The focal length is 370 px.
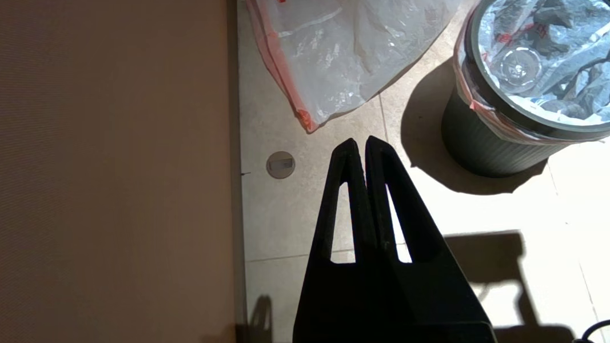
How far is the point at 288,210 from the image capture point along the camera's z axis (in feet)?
2.499

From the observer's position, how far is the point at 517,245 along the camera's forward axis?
0.681 meters

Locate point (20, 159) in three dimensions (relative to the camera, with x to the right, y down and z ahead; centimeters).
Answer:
(-15.9, -0.7, 21.9)

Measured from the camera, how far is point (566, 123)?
1.490 feet

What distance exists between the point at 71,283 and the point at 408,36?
0.688 metres

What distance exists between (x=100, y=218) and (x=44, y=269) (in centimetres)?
6.4

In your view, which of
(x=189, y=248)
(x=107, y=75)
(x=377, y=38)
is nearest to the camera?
(x=107, y=75)

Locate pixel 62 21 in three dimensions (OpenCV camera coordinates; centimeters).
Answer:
(-16.9, -10.5, 26.9)

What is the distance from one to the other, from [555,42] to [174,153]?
1.941ft

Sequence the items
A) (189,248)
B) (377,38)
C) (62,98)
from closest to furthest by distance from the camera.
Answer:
(62,98) → (189,248) → (377,38)

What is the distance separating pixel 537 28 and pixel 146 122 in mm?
590

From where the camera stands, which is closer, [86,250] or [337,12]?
[86,250]

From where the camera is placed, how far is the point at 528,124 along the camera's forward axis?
0.441 meters

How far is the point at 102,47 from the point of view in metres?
0.318

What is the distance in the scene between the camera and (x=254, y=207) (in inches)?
30.34

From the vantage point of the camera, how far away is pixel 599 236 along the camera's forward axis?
2.180 ft

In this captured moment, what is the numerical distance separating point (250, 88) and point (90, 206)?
2.098 feet

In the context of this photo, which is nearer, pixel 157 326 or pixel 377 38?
pixel 157 326

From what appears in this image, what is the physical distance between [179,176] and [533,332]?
64.2cm

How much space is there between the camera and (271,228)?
75.2 cm

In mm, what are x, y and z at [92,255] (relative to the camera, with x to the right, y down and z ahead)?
(-150, 59, 273)

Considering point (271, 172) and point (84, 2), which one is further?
point (271, 172)

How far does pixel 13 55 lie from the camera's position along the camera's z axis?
222 mm
